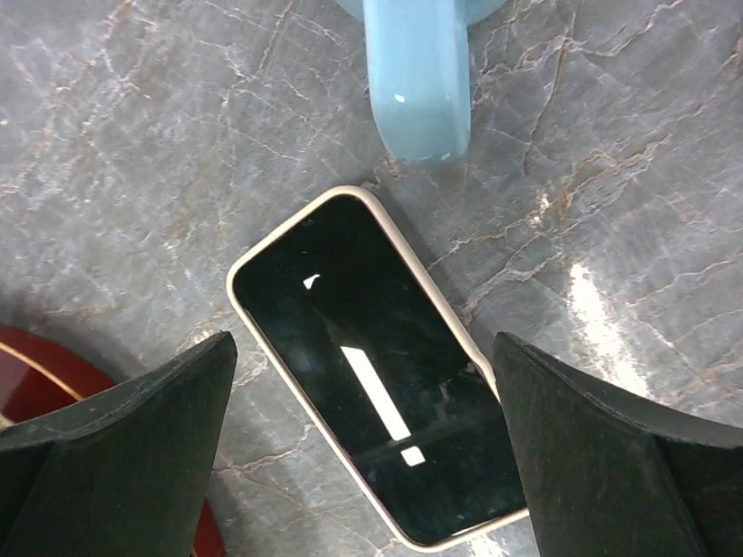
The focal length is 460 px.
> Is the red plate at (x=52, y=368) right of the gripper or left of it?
Left.
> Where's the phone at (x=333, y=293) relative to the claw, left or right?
Left.
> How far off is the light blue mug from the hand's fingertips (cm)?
About 9.8 centimetres.
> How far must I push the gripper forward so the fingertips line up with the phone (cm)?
About 3.2 centimetres.
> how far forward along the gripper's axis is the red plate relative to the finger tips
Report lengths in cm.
About 2.5 centimetres.
